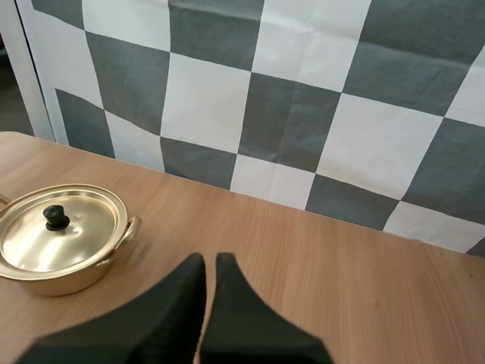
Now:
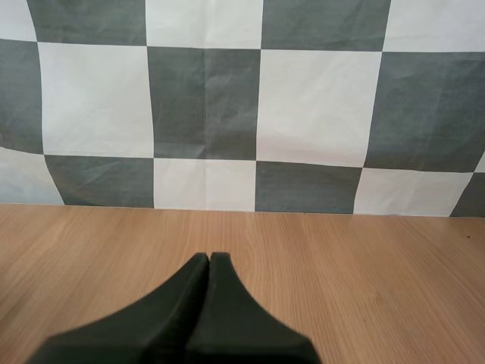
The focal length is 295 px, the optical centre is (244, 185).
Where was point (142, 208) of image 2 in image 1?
[221, 188]
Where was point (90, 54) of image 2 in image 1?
[207, 69]
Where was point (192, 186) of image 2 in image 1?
[261, 181]
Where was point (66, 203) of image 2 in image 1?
[166, 171]
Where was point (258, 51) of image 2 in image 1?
[339, 93]
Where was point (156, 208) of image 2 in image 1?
[231, 191]
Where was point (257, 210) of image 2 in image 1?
[306, 210]
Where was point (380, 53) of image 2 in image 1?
[441, 118]
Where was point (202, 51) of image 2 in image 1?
[293, 84]
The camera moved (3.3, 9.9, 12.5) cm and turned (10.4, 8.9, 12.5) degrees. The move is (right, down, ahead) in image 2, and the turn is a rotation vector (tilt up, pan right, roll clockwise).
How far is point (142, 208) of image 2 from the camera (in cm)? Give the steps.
Same point in image 1: (221, 188)
Lens distortion: small
Corrected for the turn = (221, 188) rotated by (-10.4, -8.9, -12.5) degrees = (181, 253)
Parallax in y = 253 - 208 = 45 px
Pixels from centre = 253 - 185 = 68 px
Depth = (focal length × move down - pixels from centre × move ahead) / parallax = (295 × 9.9 - 68 × 12.5) / 45 = (2920.5 - 850) / 45 = 2070.5 / 45 = 46.0 cm
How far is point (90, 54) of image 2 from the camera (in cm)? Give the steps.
Same point in image 1: (207, 69)
Lens distortion: small
Corrected for the turn = (207, 69) rotated by (-10.4, -8.9, -12.5) degrees = (144, 139)
Parallax in y = 139 - 54 = 85 px
Pixels from centre = 139 - 185 = -46 px
Depth = (focal length × move down - pixels from centre × move ahead) / parallax = (295 × 9.9 - (-46) × 12.5) / 85 = (2920.5 - (-575)) / 85 = 3495.5 / 85 = 41.1 cm
